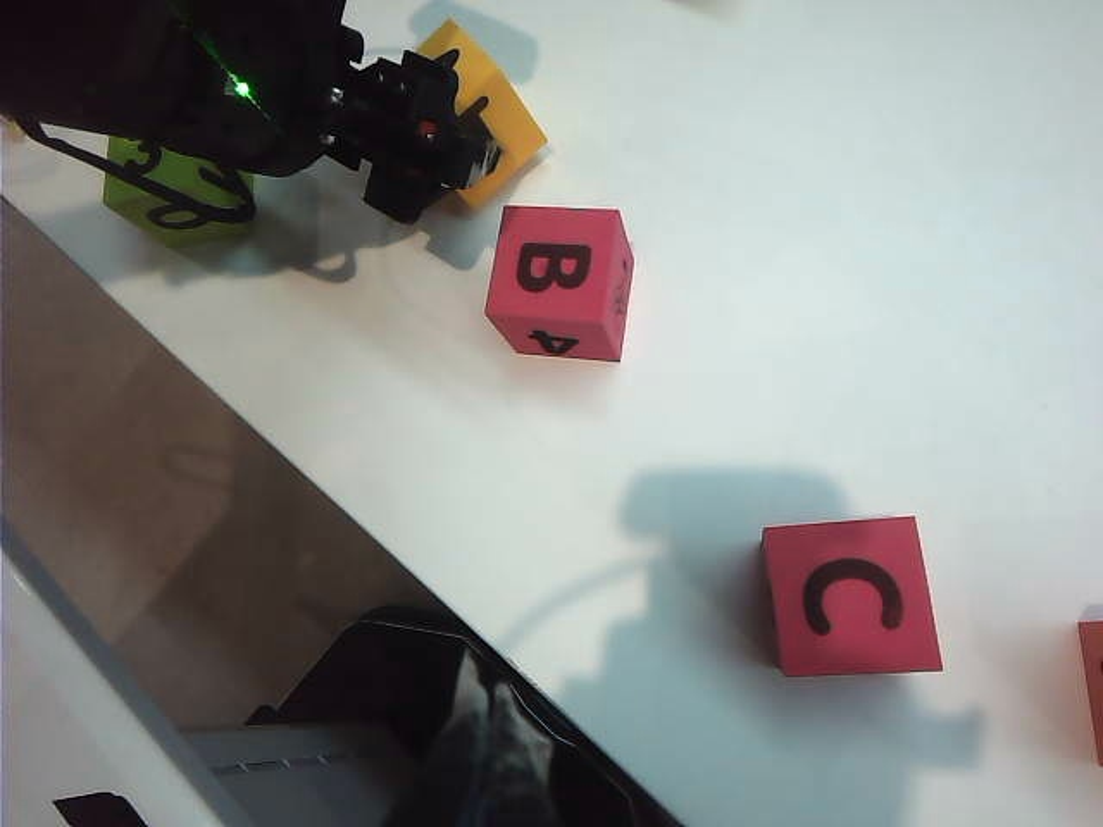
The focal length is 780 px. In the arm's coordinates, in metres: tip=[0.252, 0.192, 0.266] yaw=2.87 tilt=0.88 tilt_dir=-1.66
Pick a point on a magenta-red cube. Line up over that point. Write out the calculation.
Magenta-red cube: pixel (560, 279)
Spot straight below the gripper: (666, 680)
Gap right in the picture ≈ -0.035 m
Gap up in the picture ≈ 0.155 m
Picture right, in the arm's axes = (cos(yaw), sin(yaw)) = (cos(2.87), sin(2.87)) = (-0.963, 0.268)
Picture up, in the arm's axes = (-sin(yaw), cos(yaw)) = (-0.268, -0.963)
Move = gap right × picture right + gap up × picture up = -0.035 × (-0.963, 0.268) + 0.155 × (-0.268, -0.963) = (-0.008, -0.159) m
Target = tip + move = (0.252, 0.192) + (-0.008, -0.159) = (0.244, 0.033) m
Distance to move = √((-0.008)² + (-0.159)²) = 0.159 m
Lined up already (within 0.02 m)? 0.159 ≥ 0.02, so no
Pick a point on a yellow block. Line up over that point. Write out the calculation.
Yellow block: pixel (507, 119)
Spot straight below the gripper: (666, 680)
Gap right in the picture ≈ -0.065 m
Gap up in the picture ≈ 0.245 m
Picture right, in the arm's axes = (cos(yaw), sin(yaw)) = (cos(2.87), sin(2.87)) = (-0.963, 0.268)
Picture up, in the arm's axes = (-sin(yaw), cos(yaw)) = (-0.268, -0.963)
Move = gap right × picture right + gap up × picture up = -0.065 × (-0.963, 0.268) + 0.245 × (-0.268, -0.963) = (-0.003, -0.253) m
Target = tip + move = (0.252, 0.192) + (-0.003, -0.253) = (0.249, -0.061) m
Distance to move = √((-0.003)² + (-0.253)²) = 0.253 m
Lined up already (within 0.02 m)? 0.253 ≥ 0.02, so no
